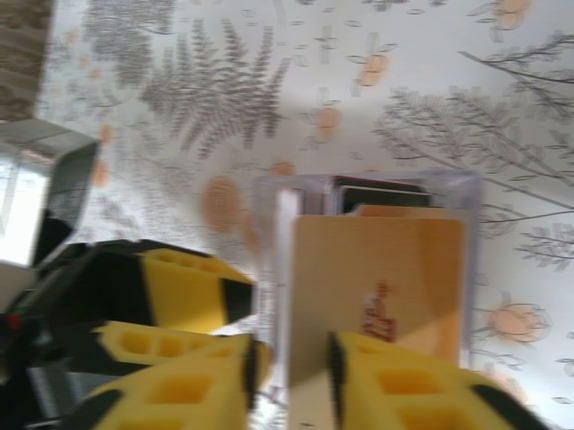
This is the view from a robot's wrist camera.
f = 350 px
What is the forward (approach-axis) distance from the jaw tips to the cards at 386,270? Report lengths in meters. For the fingertips to be even with the cards at 386,270, the arm must advance 0.014 meters.
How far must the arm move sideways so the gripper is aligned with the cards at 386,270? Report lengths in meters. Lining my fingers up with the cards at 386,270 takes a sideways move of 0.026 meters right.
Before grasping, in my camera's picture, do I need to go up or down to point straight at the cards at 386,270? In the gripper's camera frame, the direction toward the cards at 386,270 is up.
